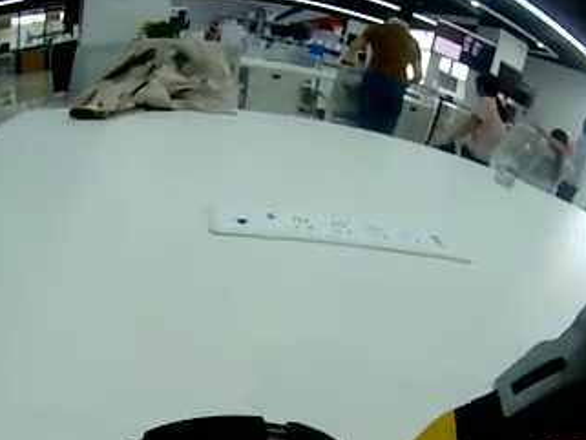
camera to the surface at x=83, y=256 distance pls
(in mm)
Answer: 281
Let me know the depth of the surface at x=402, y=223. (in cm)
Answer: 47.2
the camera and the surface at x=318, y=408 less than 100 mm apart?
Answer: no
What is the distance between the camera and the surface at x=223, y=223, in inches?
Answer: 14.5
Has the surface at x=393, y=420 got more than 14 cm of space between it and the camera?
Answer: yes
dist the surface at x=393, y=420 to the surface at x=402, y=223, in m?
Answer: 0.303
